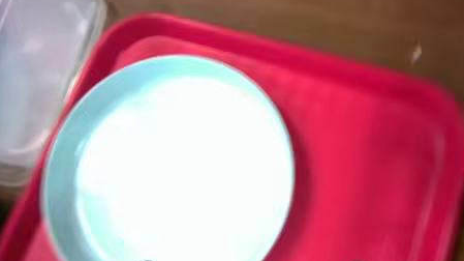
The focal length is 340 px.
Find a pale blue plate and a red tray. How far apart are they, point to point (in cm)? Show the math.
Pale blue plate: pixel (168, 176), depth: about 26.1 cm
Red tray: pixel (379, 155), depth: about 24.7 cm
Offset across the image: about 16.0 cm
Depth offset = 26.1 - 24.7 = 1.4 cm
Straight-line distance = sqrt(offset across the image^2 + depth offset^2) = sqrt(16.0^2 + 1.4^2) = 16.1 cm
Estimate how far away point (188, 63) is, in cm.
26.8
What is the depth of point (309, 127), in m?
0.259
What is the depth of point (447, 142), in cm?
23.8
